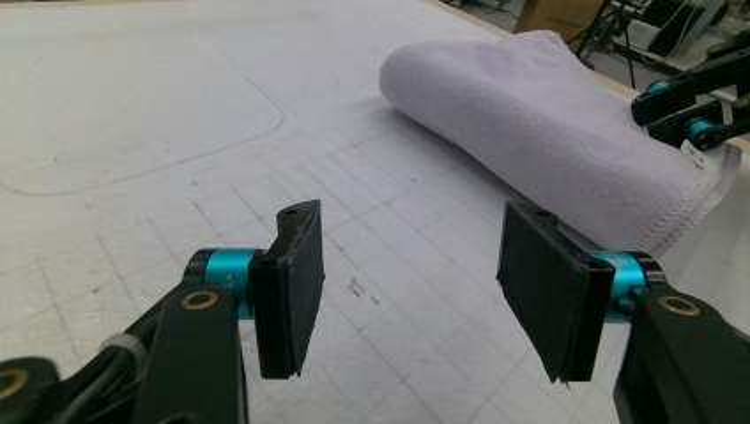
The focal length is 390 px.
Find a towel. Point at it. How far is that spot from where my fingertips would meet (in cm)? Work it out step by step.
Where the fingertips would meet: at (407, 237), depth ≈ 11.4 cm
Towel: at (508, 98), depth ≈ 21.4 cm
Forward = object depth − fingertip depth = 21.4 − 11.4 = 10.0 cm
Right of the fingertips ≈ 6.5 cm
Down from the fingertips ≈ -7.1 cm
Total distance = √(forward² + right² + down²) = √(10.0² + 6.5² + (-7.1)²) = 13.9 cm
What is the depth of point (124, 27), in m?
0.296
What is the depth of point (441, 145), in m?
0.253
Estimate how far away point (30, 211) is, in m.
0.157
